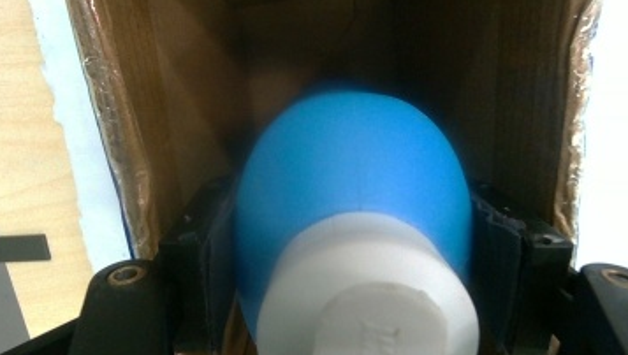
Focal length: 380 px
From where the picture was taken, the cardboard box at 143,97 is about 88 mm away.
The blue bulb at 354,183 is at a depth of 78 mm.
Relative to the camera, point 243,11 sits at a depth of 222 mm.
